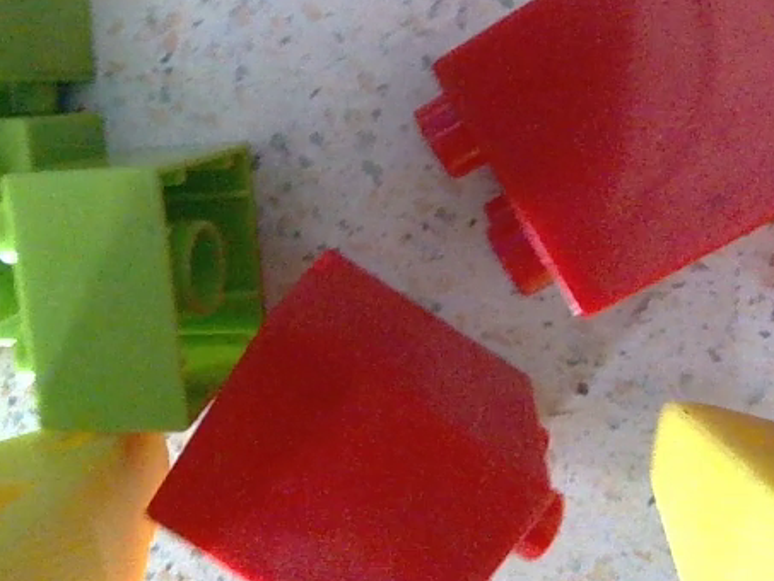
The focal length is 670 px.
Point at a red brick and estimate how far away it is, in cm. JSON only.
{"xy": [363, 443], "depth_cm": 7.6}
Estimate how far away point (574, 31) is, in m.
0.066
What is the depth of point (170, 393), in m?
0.077
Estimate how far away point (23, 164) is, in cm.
8.7
